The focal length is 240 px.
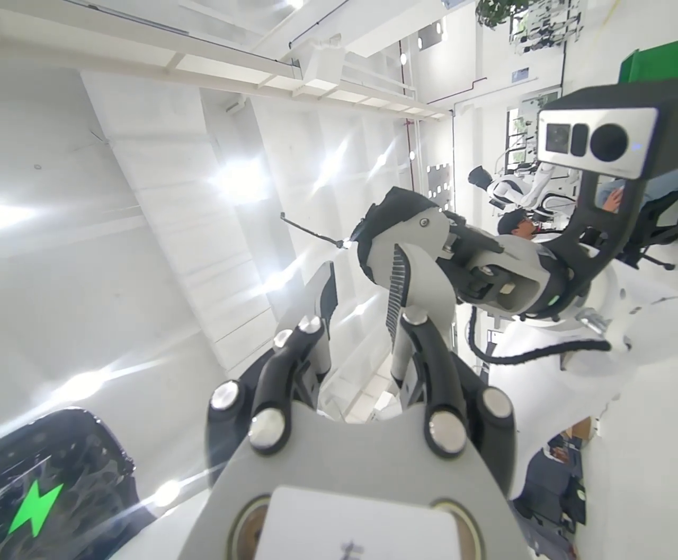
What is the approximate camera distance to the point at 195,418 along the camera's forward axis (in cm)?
330.4

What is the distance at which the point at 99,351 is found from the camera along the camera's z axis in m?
2.39

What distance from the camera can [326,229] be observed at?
462.1cm

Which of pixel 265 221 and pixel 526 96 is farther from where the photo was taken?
pixel 526 96

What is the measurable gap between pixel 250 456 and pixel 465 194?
7.18m

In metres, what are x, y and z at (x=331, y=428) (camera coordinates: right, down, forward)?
(-0.007, 0.045, 0.063)

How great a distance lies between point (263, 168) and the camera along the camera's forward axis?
3475 millimetres

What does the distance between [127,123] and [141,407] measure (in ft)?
10.11

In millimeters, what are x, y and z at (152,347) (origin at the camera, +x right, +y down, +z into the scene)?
(-2482, 1026, 2834)

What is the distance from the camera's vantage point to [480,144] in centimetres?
587.7

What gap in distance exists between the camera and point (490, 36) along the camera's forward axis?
5.19 metres

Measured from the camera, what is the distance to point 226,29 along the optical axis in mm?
2907

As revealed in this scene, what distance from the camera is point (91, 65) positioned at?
5.778 ft

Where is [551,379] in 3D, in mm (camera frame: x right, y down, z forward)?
(215, 132, 265)

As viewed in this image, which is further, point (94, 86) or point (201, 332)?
point (201, 332)

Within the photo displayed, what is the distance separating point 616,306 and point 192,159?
356.1cm

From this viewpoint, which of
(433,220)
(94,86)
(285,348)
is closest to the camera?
(285,348)

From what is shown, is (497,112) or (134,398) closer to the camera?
(134,398)

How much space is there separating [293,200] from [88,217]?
2305 mm

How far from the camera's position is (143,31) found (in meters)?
1.69

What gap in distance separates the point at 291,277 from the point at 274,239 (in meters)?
0.70

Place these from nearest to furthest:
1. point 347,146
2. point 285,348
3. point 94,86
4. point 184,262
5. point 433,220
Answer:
point 285,348 < point 433,220 < point 94,86 < point 184,262 < point 347,146

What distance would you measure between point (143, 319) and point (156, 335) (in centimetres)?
26.1
